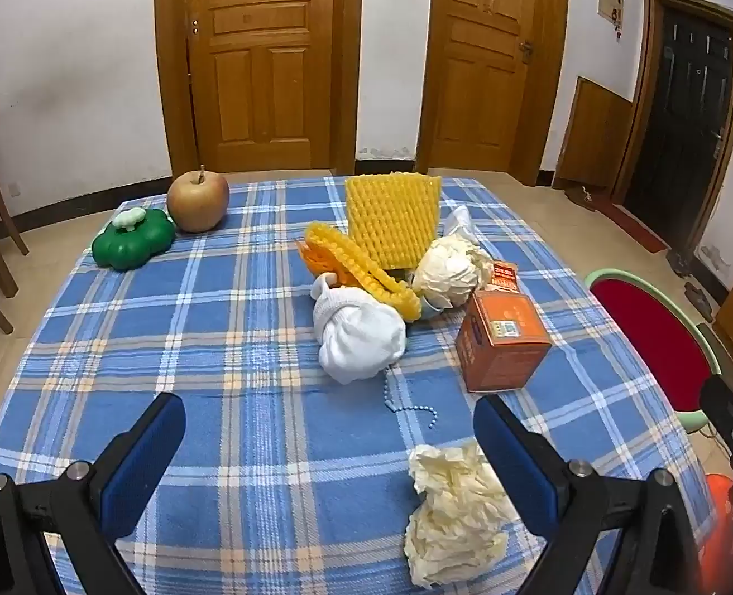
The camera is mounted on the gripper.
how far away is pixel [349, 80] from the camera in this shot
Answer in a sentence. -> The distance from the camera to pixel [349, 80] is 145.9 cm.
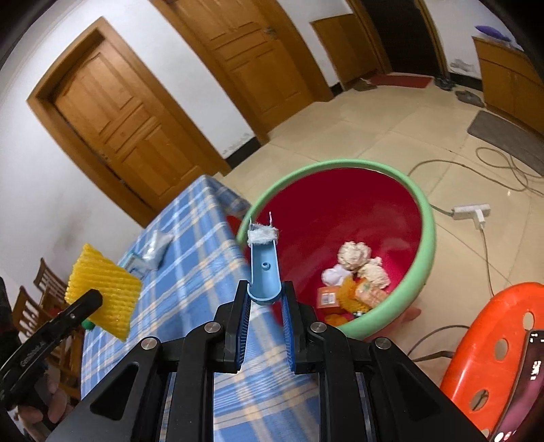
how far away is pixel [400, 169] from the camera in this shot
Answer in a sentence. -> The distance from the camera to pixel [400, 169] is 86.6 cm.
